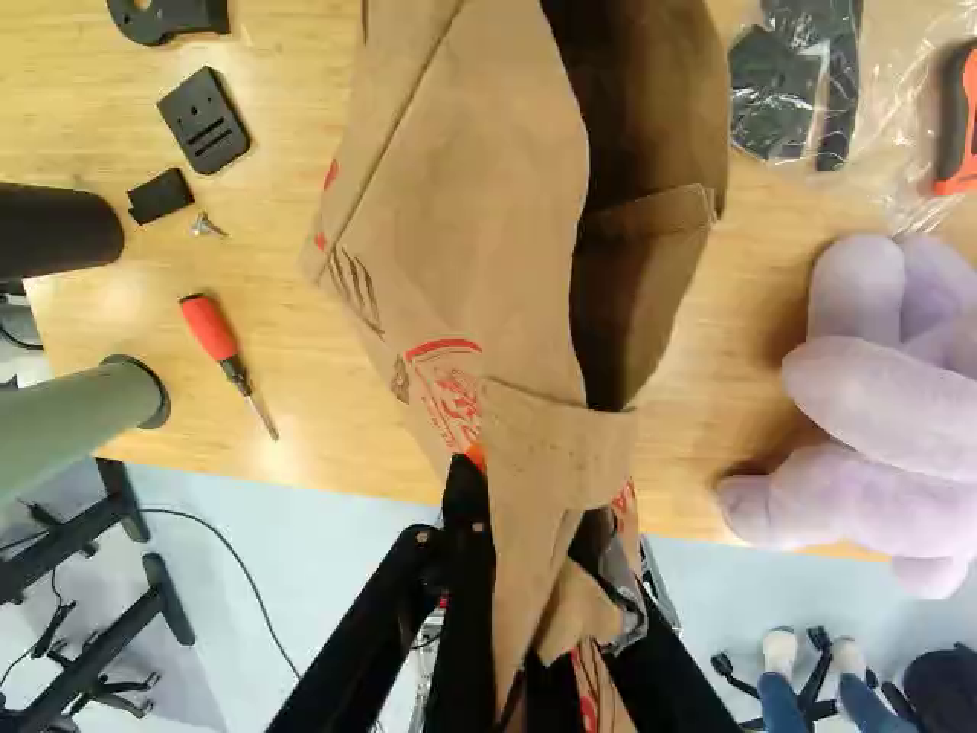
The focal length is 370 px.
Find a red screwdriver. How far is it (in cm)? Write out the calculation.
Pixel: (205, 319)
Opposite edges: (191, 296), (277, 439)
Apparent span = sqrt((277 - 191)**2 + (439 - 296)**2) = 167 px
Real span ~ 17.1 cm
Distance = focal length * real span / apparent span = 370 * 17.1 / 167 = 37.9 cm
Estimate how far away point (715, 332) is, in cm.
33.4
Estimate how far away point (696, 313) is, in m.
0.330
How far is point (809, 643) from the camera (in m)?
1.437
